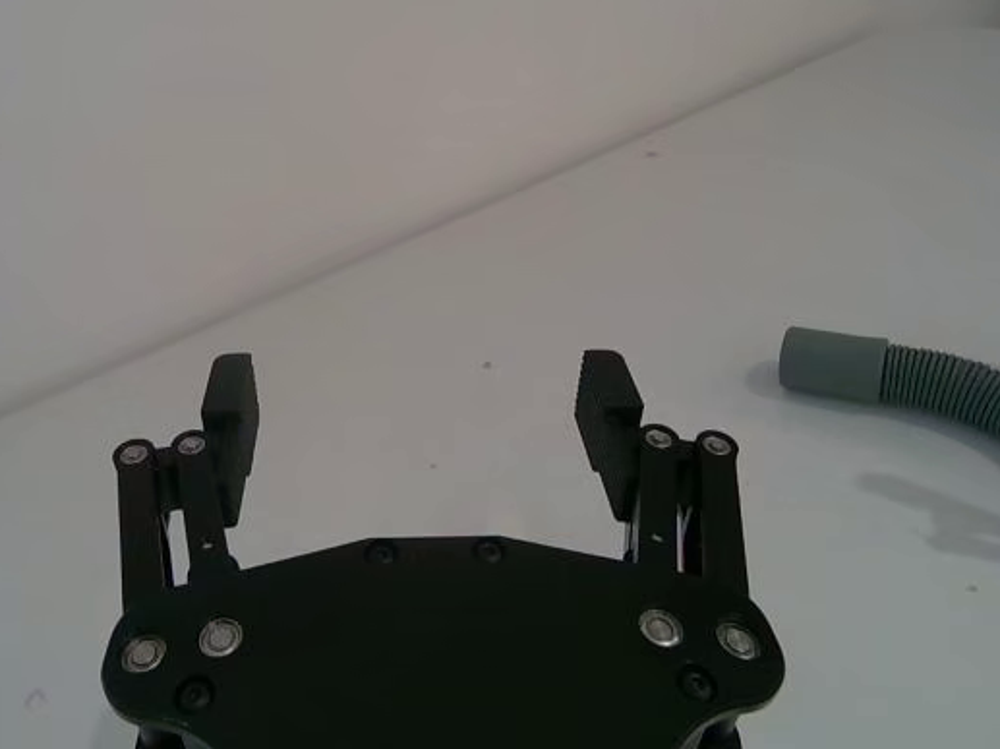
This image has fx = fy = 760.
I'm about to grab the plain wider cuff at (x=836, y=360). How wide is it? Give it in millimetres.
30 millimetres

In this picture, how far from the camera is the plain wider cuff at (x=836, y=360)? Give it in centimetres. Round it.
35 centimetres

